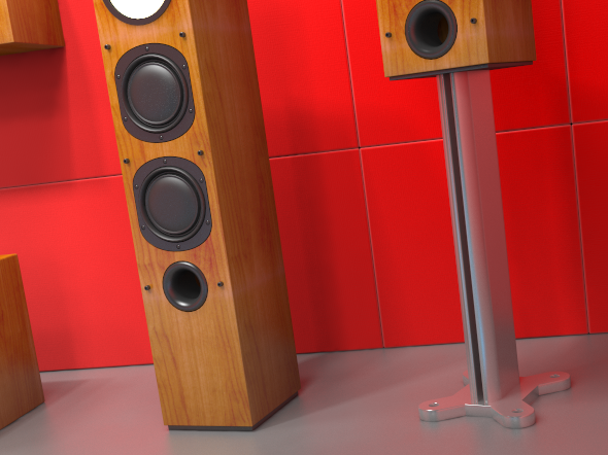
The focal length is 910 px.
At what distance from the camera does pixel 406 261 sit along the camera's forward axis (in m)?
2.21

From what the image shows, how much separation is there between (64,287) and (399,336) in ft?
2.93

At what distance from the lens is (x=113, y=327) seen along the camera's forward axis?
2.43m

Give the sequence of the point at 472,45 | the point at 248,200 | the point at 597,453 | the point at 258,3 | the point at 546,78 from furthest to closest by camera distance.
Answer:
the point at 258,3, the point at 546,78, the point at 248,200, the point at 472,45, the point at 597,453

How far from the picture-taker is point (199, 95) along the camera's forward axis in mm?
1703

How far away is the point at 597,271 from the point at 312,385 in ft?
2.35

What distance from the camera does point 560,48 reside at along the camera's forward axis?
205cm

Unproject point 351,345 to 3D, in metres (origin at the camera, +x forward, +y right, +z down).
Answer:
(2.27, 0.12, 0.30)

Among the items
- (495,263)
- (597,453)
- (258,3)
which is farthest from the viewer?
(258,3)

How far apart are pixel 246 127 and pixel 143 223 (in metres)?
0.28

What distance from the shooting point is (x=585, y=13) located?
2020 mm

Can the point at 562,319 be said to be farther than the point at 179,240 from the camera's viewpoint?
Yes

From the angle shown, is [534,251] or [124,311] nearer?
[534,251]

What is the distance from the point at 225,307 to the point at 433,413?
443 millimetres

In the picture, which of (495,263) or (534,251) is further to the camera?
(534,251)

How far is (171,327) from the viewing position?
1817mm

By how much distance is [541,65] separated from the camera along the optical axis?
2.06m

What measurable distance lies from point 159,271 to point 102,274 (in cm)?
66

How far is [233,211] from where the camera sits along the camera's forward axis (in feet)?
5.81

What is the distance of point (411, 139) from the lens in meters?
2.16

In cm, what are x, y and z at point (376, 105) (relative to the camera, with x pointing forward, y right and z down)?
(217, 17, -29)

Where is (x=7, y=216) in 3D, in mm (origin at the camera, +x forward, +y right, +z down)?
(2458, -770, -27)

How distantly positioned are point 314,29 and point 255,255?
64cm
